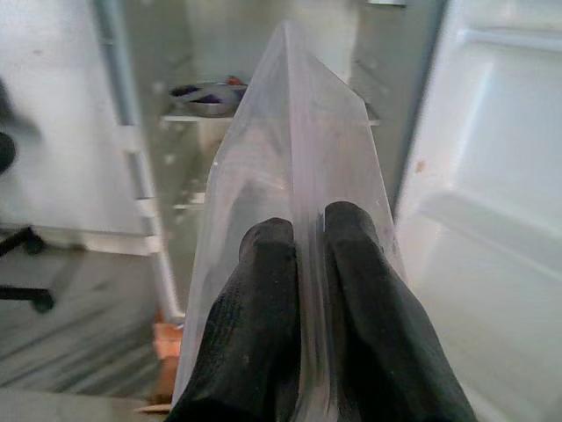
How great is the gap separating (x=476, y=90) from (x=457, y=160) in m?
0.09

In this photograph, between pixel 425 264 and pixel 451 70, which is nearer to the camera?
pixel 451 70

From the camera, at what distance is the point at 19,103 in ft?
3.22

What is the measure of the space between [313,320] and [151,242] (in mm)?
606

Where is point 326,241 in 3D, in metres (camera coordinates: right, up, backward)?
(0.010, -0.008, -0.081)

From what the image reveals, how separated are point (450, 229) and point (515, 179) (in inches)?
3.73

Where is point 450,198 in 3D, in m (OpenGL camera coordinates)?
(0.217, 0.011, -0.452)

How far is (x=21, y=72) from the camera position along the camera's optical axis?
93.7 centimetres

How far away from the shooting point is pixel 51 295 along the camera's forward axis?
1021mm

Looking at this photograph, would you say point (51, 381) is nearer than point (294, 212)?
No

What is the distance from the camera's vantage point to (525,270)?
39.7 centimetres

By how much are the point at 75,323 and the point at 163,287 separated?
482 millimetres

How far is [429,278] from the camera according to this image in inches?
20.12

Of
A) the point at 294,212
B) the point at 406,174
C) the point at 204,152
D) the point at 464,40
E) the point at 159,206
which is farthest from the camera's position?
the point at 204,152

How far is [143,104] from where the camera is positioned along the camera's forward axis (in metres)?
0.53

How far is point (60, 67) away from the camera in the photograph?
36.19 inches

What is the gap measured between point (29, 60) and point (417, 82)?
38.36 inches

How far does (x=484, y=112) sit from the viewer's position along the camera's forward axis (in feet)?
1.29

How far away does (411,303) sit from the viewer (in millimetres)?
62

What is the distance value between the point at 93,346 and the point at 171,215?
0.54 metres

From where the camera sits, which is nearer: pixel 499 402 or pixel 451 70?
pixel 451 70

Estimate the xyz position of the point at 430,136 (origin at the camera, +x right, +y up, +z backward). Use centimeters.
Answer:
(17.2, 8.0, -40.6)

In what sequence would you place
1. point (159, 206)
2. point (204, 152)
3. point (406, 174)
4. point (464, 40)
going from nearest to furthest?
point (464, 40), point (406, 174), point (159, 206), point (204, 152)
